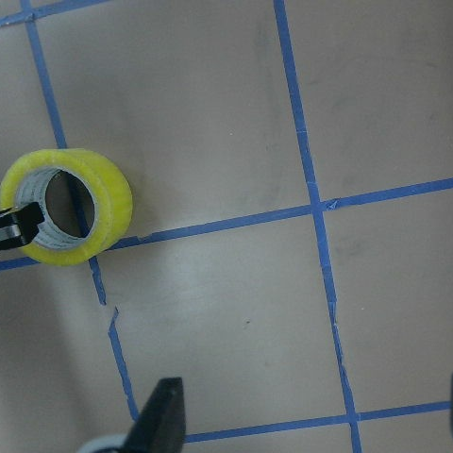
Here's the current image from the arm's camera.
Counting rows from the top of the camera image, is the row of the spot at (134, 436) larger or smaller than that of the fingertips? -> larger
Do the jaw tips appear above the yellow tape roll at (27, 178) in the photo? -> no
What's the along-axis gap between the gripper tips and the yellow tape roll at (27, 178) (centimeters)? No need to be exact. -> approximately 27 cm
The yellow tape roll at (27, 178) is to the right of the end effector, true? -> no
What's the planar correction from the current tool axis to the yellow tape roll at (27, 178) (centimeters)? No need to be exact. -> 26 cm left, 7 cm up
